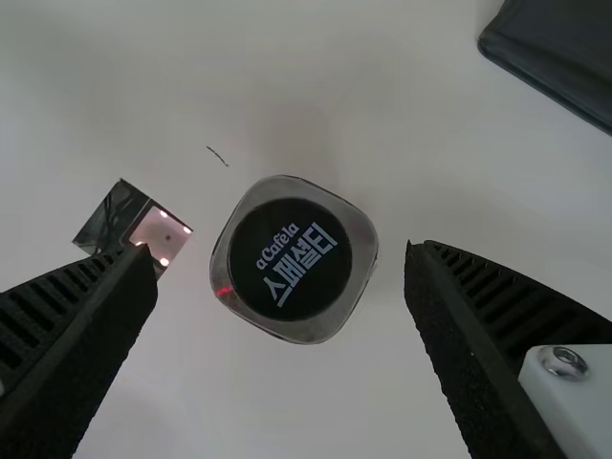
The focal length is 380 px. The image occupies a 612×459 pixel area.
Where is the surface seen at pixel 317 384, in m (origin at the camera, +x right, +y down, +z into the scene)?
(0.008, 0.112, 0.269)

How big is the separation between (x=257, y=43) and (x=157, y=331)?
230mm

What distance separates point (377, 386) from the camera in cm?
27.0

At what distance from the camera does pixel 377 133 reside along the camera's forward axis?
285 mm

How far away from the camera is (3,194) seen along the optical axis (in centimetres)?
27.7

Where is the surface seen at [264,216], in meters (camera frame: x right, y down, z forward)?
(-0.013, -0.004, 0.115)

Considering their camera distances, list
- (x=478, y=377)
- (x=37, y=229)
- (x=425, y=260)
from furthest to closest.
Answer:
(x=37, y=229)
(x=425, y=260)
(x=478, y=377)

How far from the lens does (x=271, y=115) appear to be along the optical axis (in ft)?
0.934

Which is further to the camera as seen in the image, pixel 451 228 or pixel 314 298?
pixel 451 228

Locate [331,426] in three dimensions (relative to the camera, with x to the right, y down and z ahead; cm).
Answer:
(1.8, 14.2, 26.7)

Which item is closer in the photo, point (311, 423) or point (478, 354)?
point (478, 354)

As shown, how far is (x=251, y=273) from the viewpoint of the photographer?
0.373 ft

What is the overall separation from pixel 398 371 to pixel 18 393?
250mm

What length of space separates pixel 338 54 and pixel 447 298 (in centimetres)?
25.3

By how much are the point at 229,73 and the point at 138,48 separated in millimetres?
74

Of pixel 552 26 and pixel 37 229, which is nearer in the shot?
pixel 552 26

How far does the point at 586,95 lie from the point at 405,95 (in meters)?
0.128

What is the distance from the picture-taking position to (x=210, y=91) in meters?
0.286

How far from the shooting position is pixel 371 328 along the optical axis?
27.3 centimetres

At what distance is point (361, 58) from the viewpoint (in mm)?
289

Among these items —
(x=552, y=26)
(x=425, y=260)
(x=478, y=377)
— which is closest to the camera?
(x=478, y=377)

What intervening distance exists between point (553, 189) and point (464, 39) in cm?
13.5

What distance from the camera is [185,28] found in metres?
0.289
